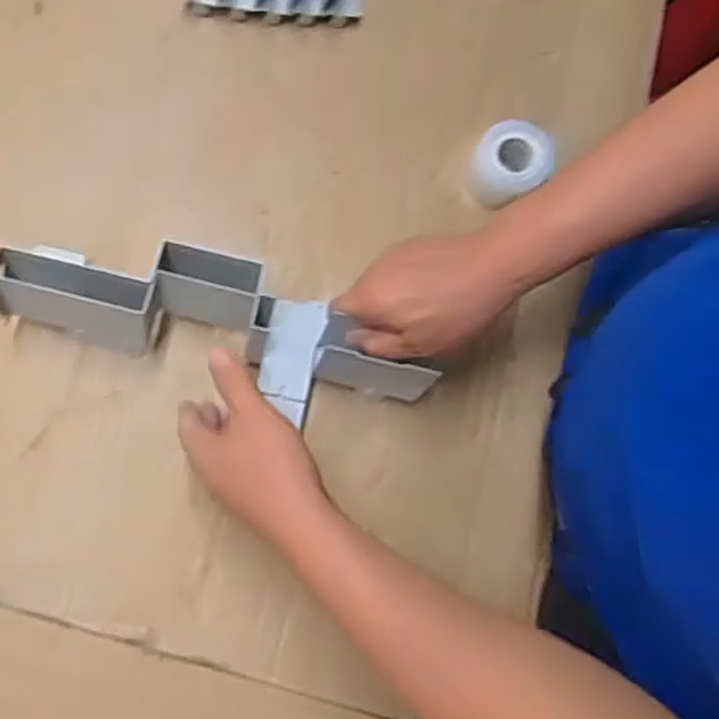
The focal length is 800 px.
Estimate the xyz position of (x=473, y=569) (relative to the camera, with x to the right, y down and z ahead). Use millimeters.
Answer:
(80, 157, 629)

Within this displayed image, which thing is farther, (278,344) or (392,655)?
(278,344)

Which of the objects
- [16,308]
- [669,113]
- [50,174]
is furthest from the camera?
[50,174]

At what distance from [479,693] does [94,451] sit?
0.342 m

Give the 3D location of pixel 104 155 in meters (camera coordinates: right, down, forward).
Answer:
(-0.217, -0.174, 0.647)

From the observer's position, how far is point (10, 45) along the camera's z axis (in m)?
0.647

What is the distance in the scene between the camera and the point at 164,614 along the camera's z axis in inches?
23.12

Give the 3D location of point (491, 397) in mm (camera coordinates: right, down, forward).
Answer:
(98, 29, 666)

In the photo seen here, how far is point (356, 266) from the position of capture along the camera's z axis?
668 mm

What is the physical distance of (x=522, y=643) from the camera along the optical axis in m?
0.418

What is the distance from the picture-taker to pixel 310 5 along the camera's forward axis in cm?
68.1

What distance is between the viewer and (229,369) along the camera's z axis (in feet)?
1.667

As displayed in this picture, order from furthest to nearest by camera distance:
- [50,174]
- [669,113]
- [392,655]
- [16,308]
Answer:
[50,174]
[16,308]
[669,113]
[392,655]

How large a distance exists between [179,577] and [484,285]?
0.309 metres

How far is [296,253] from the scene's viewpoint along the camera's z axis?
26.07 inches

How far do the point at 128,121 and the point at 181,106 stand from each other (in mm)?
48

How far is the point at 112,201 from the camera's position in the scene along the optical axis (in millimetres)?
639

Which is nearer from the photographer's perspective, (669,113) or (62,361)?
(669,113)

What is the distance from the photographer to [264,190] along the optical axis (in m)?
0.670

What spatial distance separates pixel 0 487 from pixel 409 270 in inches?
13.76

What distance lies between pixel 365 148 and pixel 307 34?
111 millimetres

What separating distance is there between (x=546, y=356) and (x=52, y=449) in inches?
15.62

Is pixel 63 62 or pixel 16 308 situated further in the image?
pixel 63 62
